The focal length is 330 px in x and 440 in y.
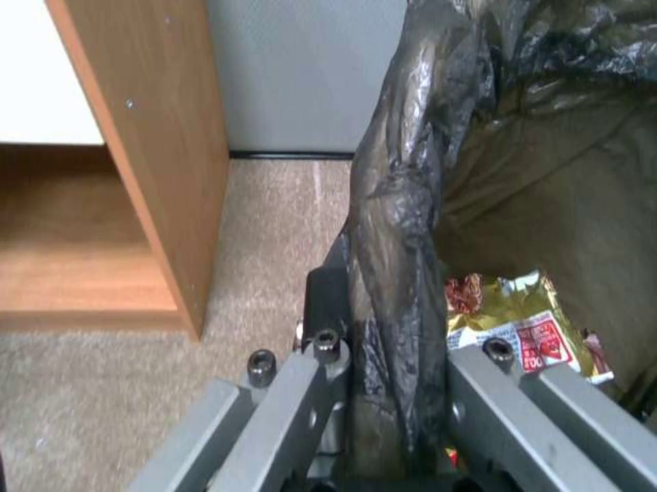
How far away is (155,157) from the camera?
0.389 meters

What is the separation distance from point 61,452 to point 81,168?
36.4 centimetres

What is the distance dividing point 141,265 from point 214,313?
12.6cm

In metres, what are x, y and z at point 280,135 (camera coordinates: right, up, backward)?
(-0.101, 0.175, -0.708)

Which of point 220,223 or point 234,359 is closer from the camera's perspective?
point 234,359

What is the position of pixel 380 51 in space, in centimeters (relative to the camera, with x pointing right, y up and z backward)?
(9.1, 25.9, -59.5)

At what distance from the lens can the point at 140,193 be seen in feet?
1.172

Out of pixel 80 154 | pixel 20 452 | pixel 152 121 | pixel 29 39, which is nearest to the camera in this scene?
pixel 29 39

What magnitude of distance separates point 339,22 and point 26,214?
22.46 inches

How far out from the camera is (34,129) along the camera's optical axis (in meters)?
0.313

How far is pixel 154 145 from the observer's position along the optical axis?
0.386 metres

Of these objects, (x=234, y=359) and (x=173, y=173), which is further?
(x=234, y=359)

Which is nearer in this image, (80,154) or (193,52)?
(193,52)

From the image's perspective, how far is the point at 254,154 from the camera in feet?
2.433

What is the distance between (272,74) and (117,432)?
49.9 cm

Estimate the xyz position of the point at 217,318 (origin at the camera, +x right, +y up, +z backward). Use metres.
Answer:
(-0.187, -0.091, -0.564)

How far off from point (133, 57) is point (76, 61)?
74 mm

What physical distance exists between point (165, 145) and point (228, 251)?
234mm

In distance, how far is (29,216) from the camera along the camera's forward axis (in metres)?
0.547

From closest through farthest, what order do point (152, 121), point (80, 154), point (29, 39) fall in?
point (29, 39) < point (152, 121) < point (80, 154)

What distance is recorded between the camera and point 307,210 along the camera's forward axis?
682mm

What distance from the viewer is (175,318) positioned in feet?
1.732

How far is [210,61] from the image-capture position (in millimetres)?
581
